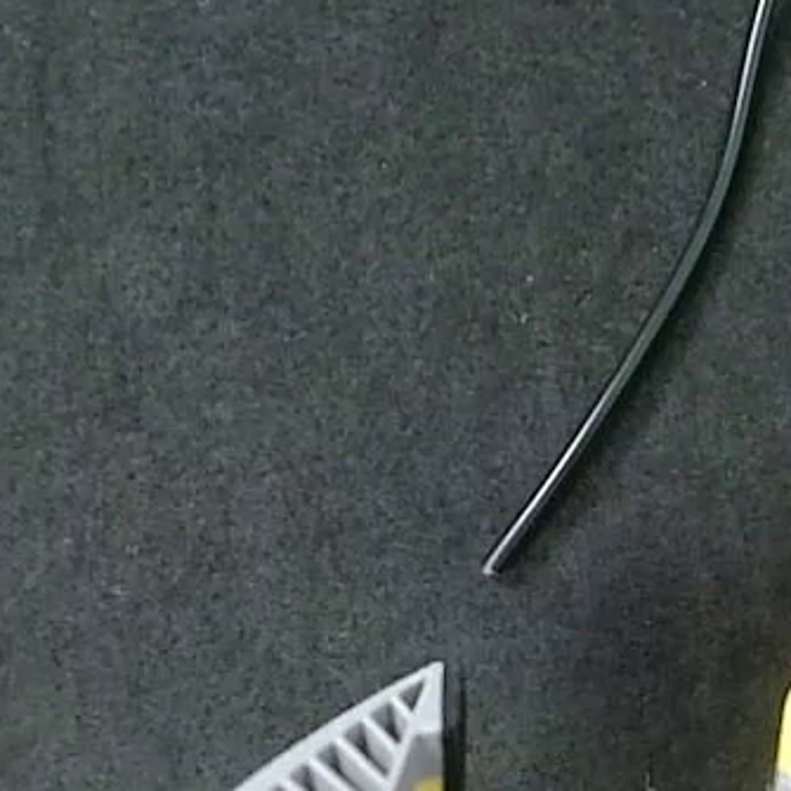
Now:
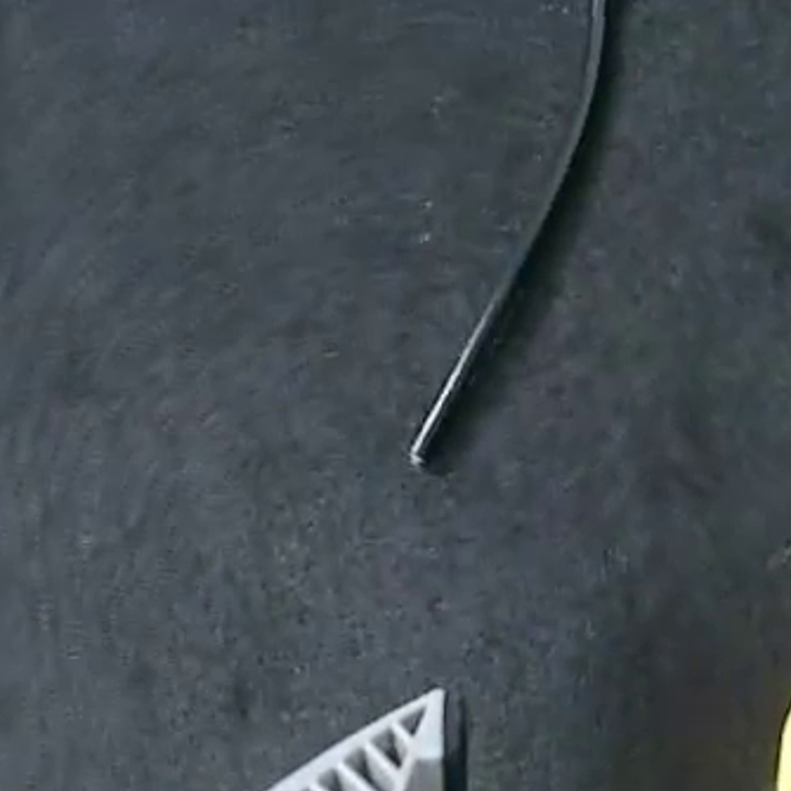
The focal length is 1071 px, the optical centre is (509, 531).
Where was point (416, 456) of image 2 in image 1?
[490, 569]
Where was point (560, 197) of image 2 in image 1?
[674, 301]
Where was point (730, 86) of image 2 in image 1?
out of view
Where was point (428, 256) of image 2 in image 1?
[523, 340]
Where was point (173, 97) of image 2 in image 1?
[256, 97]
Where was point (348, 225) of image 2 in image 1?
[439, 288]
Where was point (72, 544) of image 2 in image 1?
[103, 591]
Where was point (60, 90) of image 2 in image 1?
[126, 61]
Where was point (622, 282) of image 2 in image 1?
[728, 410]
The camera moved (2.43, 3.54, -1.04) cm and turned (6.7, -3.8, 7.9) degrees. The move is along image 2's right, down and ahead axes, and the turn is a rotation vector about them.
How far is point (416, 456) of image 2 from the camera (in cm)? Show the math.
Same point in image 1: (490, 569)
Lens distortion: small
With the camera's turn undone = (490, 569) rotated by (-6.7, 3.8, -7.9) degrees = (575, 693)
Parallax in y = 693 − 456 = 237 px
Pixels from centre = 693 − 531 = 162 px
Depth = (focal length × move down − pixels from centre × move ahead) / parallax = (1071 × 3.54 − 162 × (-1.04)) / 237 = (3791.34 − (-168.48)) / 237 = 3959.82 / 237 = 16.7 cm
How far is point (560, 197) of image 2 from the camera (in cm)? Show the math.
Same point in image 1: (674, 301)
Lens distortion: small
With the camera's turn undone = (674, 301) rotated by (-6.7, 3.8, -7.9) degrees = (719, 402)
Parallax in y = 402 − 197 = 205 px
Pixels from centre = 402 − 531 = -129 px
Depth = (focal length × move down − pixels from centre × move ahead) / parallax = (1071 × 3.54 − (-129) × (-1.04)) / 205 = (3791.34 − 134.16) / 205 = 3657.18 / 205 = 17.8 cm
